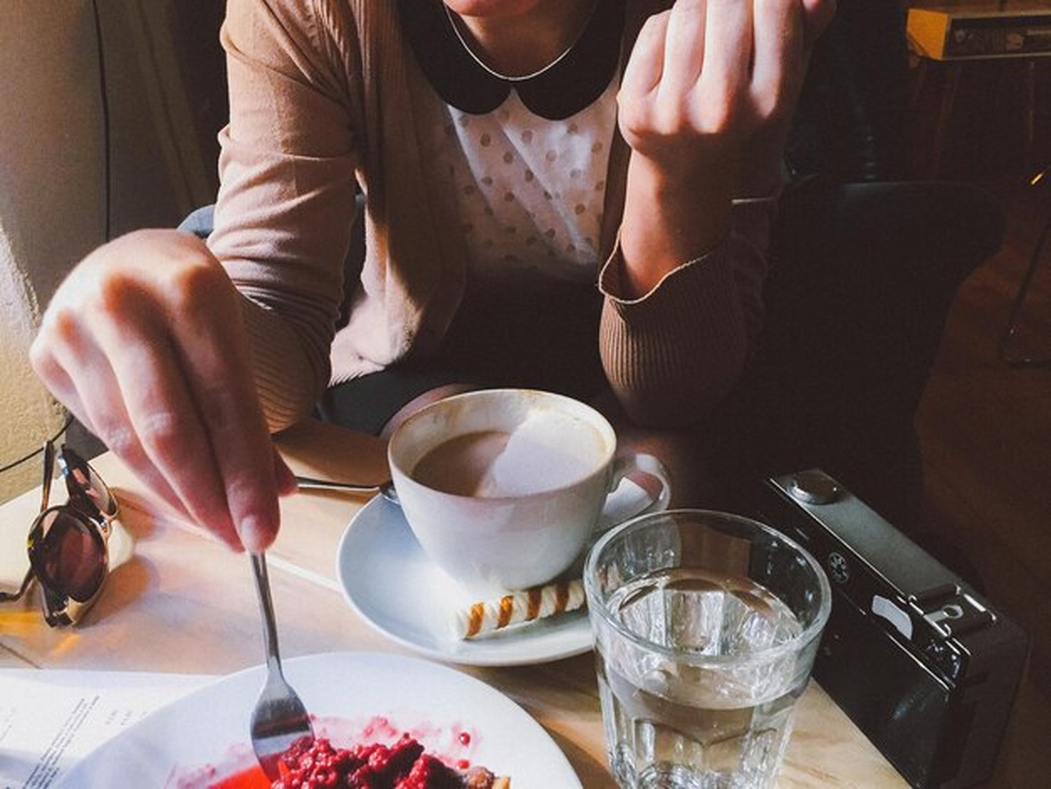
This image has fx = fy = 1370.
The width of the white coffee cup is 91 millimetres.
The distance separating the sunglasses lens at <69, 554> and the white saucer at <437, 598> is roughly 175 millimetres.
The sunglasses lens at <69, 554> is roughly 45 millimetres across.
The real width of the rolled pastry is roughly 13 millimetres.
